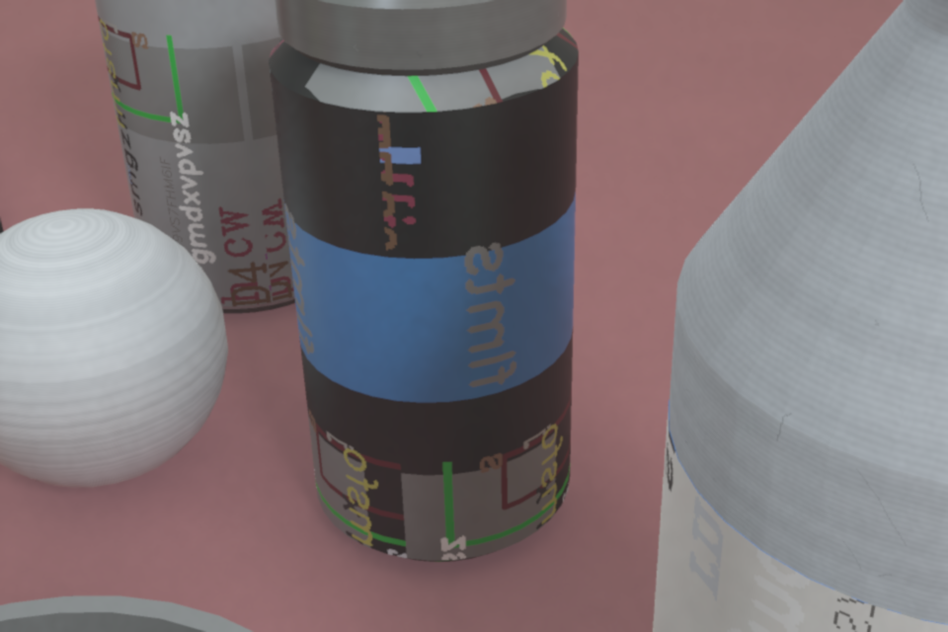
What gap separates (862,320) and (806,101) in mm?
410

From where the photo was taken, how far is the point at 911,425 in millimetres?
125

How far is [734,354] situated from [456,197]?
109 mm

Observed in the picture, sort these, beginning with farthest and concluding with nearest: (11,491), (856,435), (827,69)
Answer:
(827,69)
(11,491)
(856,435)

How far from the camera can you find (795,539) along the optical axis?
0.137 m

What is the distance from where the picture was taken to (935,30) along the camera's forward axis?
0.418 ft

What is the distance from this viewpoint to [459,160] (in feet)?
0.776

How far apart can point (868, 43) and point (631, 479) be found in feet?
0.630

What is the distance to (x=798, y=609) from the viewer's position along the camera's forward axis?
0.141m

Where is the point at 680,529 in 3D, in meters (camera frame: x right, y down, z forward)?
(0.025, 0.026, 0.158)

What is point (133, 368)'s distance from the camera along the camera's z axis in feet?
0.936

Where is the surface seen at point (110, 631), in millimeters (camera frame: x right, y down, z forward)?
(-48, 41, 170)

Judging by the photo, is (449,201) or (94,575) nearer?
(449,201)

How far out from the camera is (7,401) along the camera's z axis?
0.283 meters

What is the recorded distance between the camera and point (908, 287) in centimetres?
12.6

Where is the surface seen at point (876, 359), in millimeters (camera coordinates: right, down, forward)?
(39, 4, 127)

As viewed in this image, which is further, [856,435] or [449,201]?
[449,201]

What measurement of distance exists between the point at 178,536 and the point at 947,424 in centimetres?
21.8

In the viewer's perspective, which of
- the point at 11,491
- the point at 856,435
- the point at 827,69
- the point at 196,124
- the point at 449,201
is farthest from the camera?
the point at 827,69

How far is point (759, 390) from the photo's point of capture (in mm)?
135

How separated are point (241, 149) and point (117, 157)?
0.483ft

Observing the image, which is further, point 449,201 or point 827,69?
point 827,69

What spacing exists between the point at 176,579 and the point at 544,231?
0.117 m
